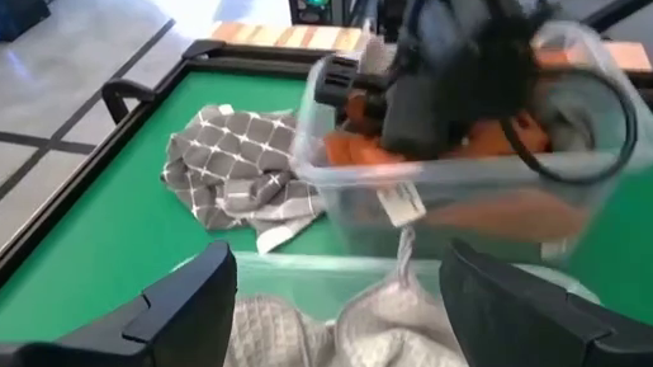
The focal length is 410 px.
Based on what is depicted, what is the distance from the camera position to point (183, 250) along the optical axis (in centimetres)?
44.0

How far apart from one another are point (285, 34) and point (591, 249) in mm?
596

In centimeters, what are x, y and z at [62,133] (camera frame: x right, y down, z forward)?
(-133.5, -25.0, 198.1)

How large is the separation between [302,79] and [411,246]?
0.481m

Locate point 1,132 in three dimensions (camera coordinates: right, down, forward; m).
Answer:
(-1.697, -0.266, 2.019)

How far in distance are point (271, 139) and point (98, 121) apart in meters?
1.930

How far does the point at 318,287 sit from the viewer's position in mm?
258

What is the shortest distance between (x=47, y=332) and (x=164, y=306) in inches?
16.36

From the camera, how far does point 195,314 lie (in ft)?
0.236

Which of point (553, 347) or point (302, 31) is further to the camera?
point (302, 31)

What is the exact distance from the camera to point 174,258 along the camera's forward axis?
43.4 centimetres

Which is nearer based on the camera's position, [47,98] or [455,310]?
[455,310]

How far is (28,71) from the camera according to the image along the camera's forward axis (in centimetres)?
242.5

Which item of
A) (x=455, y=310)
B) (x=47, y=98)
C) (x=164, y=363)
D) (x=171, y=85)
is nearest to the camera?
(x=164, y=363)

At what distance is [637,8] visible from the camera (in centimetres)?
46.8

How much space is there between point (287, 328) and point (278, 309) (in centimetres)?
1.2

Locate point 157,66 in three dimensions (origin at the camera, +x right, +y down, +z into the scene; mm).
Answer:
(-997, -688, 2363)

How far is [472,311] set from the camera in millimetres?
90

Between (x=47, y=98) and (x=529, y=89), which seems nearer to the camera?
(x=529, y=89)

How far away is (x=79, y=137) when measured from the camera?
195.0 centimetres

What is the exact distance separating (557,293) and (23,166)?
228.2cm

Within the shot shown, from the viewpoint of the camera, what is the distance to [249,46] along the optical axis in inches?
28.73

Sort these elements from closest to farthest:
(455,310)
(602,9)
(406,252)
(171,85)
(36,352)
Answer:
(36,352)
(455,310)
(406,252)
(602,9)
(171,85)
